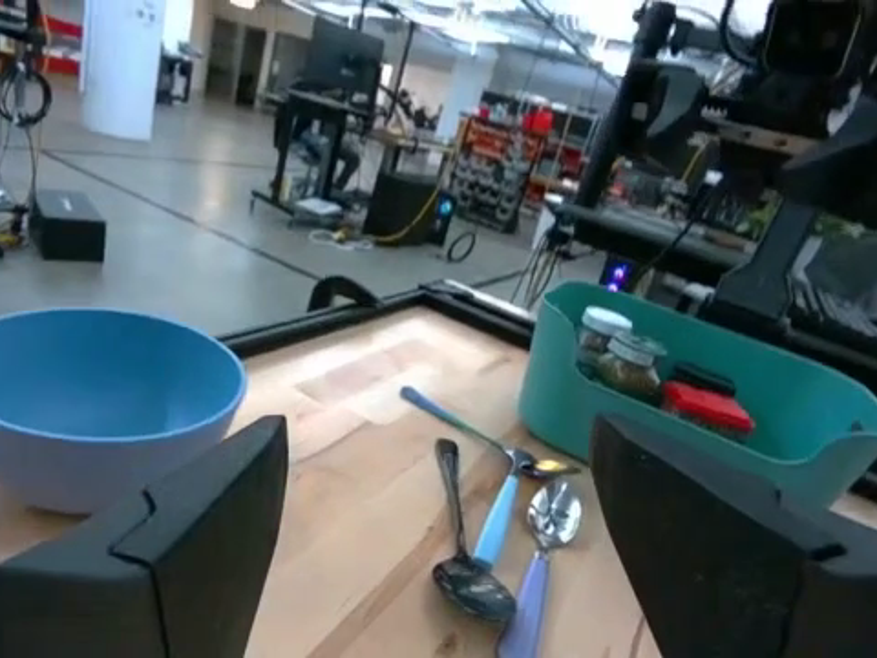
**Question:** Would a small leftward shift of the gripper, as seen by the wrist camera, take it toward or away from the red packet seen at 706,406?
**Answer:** away from

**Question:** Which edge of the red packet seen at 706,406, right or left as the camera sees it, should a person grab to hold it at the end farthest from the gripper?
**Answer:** right

